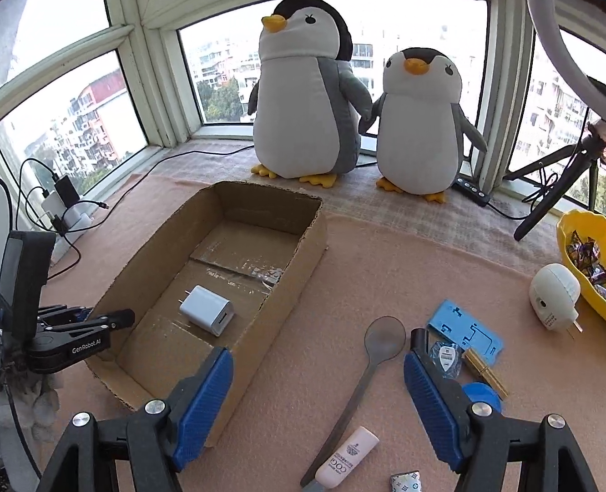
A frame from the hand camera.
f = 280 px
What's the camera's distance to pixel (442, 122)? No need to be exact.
294 millimetres
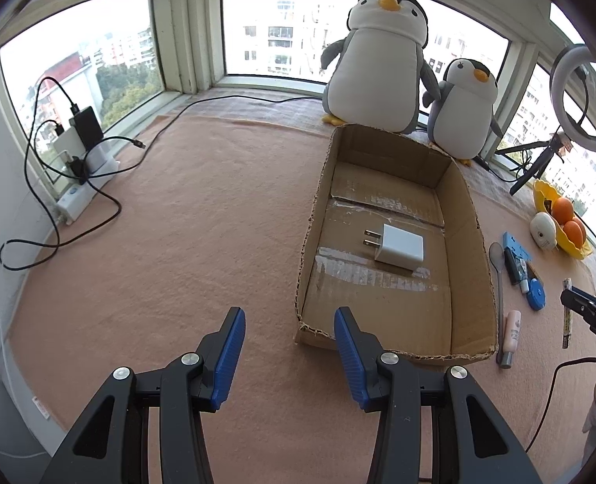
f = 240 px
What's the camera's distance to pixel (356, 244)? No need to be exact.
243 millimetres
